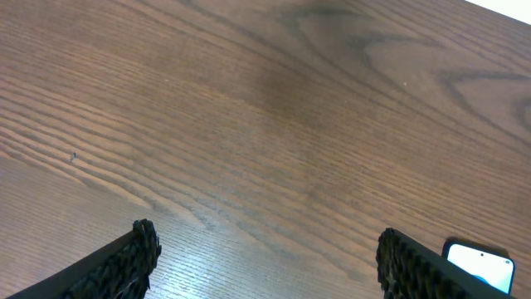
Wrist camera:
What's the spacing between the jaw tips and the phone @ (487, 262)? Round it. roughly 32 centimeters
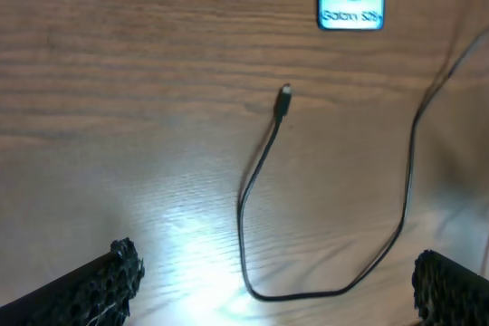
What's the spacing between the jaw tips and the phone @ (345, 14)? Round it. roughly 27 centimeters
